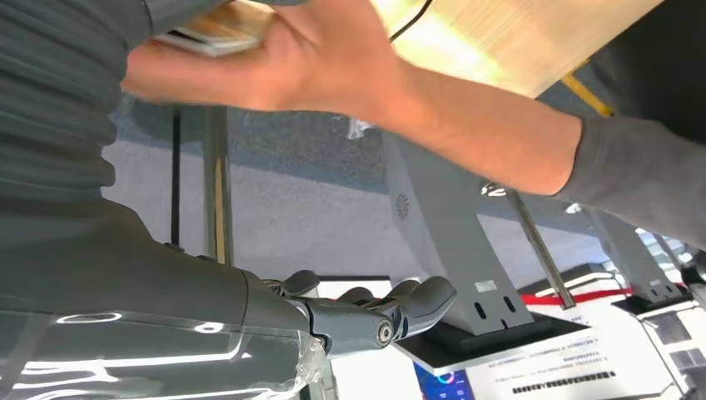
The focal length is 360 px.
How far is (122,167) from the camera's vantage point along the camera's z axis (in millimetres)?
1525

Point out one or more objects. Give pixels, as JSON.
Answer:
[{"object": "card", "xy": [204, 37]}]

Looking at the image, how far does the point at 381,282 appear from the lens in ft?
13.776
